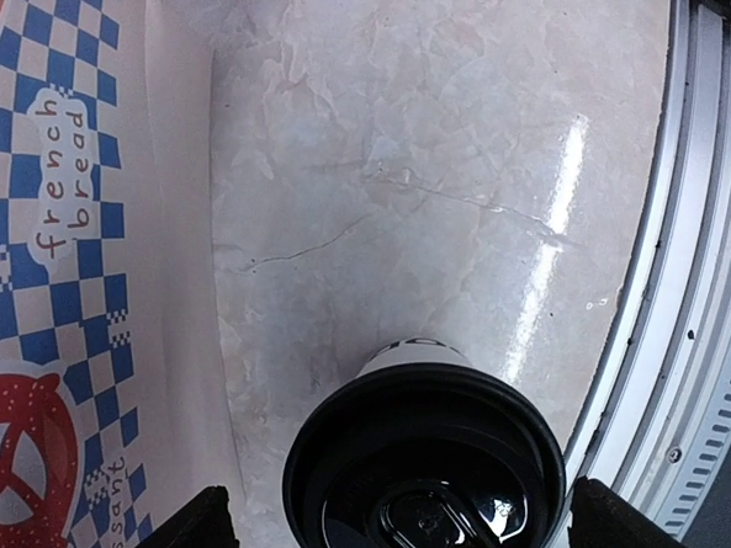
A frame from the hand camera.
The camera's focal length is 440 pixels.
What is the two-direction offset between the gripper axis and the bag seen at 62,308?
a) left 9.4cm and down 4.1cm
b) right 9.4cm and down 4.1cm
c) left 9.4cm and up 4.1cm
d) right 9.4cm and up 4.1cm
c)

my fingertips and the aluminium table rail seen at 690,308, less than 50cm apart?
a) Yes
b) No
a)

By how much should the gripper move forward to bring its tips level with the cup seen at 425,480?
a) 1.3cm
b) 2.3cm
a)

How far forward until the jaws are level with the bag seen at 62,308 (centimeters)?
2.4cm

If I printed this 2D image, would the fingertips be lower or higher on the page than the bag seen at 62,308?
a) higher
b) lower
b)

